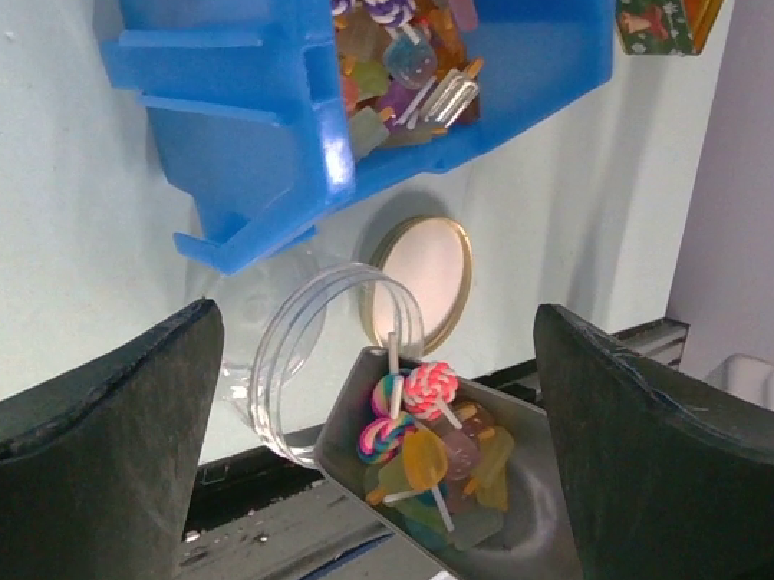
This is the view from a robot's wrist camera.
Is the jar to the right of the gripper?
no
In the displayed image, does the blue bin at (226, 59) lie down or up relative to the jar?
up
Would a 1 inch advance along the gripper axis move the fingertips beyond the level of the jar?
no
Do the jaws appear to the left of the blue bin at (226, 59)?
no
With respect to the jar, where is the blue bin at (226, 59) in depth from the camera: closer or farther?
closer
